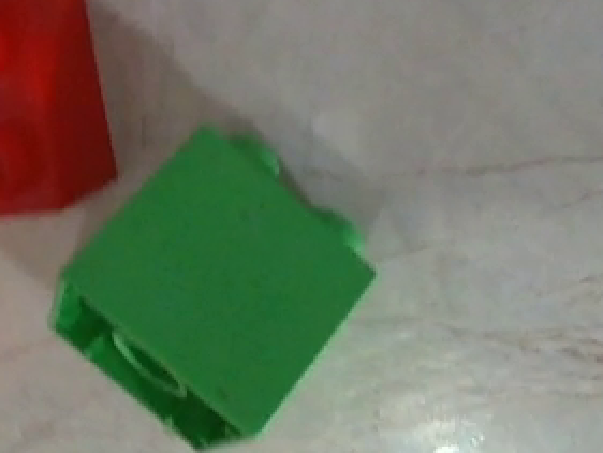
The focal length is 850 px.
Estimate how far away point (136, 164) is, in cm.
12.9
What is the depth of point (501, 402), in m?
0.13
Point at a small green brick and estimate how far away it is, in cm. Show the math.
Location: (213, 282)
Opposite edges: (123, 207), (310, 364)
Apparent size = √((310 − 123)² + (364 − 207)²) = 244 px
Real size ≈ 3.1 cm
Depth = focal length × real size ÷ apparent size = 850 × 3.1 ÷ 244 = 10.8 cm
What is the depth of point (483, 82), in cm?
11.6
